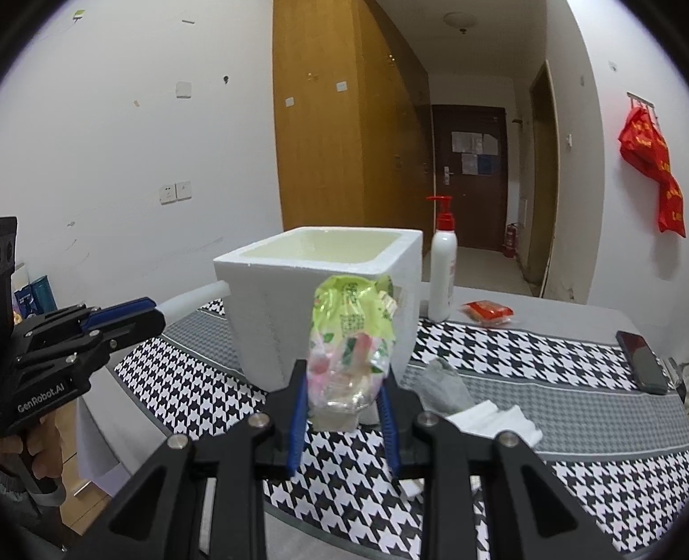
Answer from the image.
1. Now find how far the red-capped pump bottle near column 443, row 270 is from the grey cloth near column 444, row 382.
172 mm
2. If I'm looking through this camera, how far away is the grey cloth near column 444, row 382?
274 mm
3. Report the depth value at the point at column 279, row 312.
231 mm
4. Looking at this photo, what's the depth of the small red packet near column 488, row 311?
393 mm
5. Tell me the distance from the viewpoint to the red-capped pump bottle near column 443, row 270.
386 mm
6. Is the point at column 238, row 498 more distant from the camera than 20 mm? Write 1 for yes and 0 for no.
1
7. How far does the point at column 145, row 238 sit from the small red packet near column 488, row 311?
1202 mm
